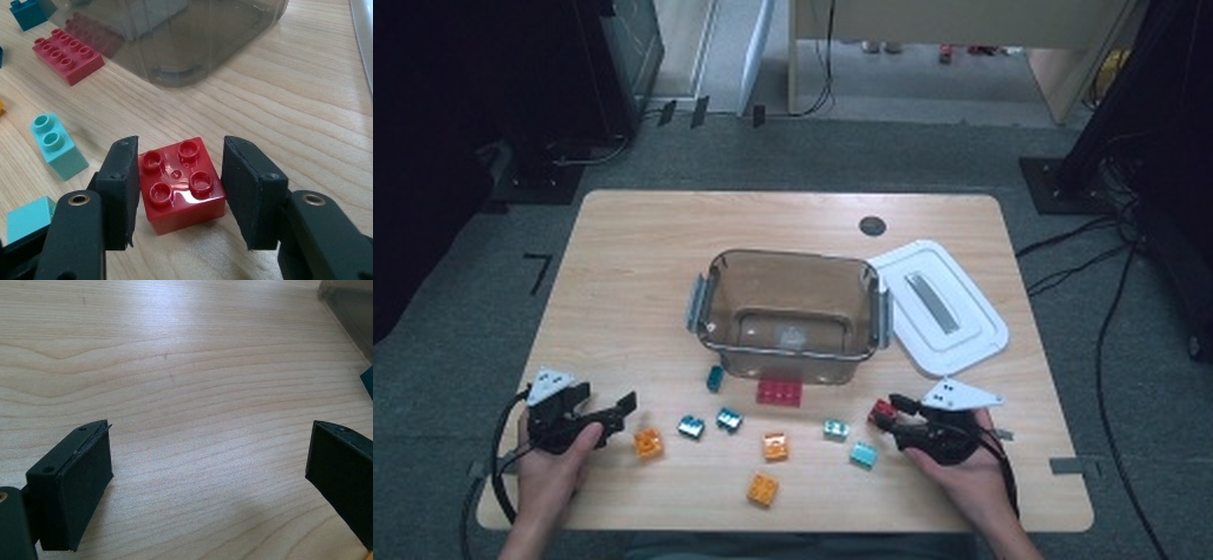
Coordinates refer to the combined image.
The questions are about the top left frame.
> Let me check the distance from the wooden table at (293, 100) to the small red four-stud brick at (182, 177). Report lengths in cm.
9.1 centimeters
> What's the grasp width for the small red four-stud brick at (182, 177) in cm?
2.8 centimeters
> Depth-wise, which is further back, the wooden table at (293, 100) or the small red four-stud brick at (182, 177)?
the wooden table
